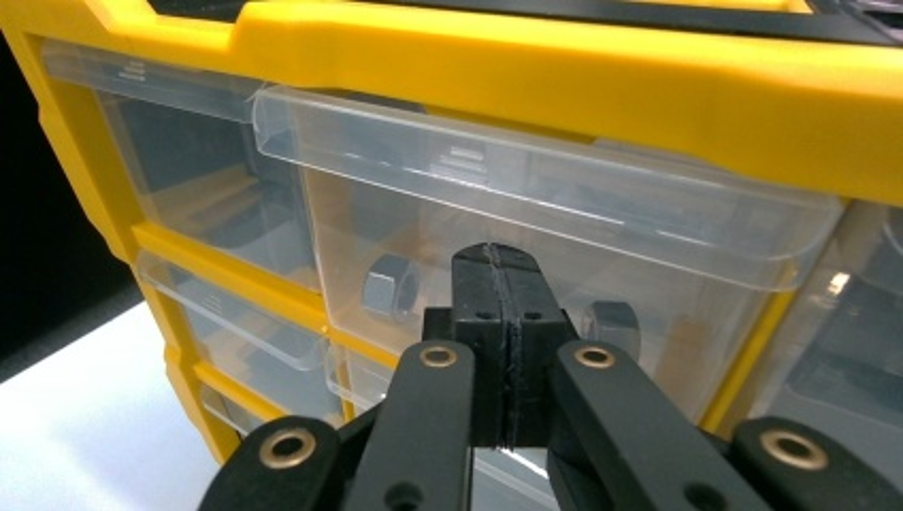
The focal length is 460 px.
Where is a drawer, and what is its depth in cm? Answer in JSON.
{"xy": [220, 192], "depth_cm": 17.7}
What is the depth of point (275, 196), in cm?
16.1
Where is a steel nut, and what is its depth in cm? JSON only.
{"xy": [392, 275], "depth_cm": 13.8}
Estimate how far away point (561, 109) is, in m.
0.084
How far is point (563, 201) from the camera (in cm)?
8.3
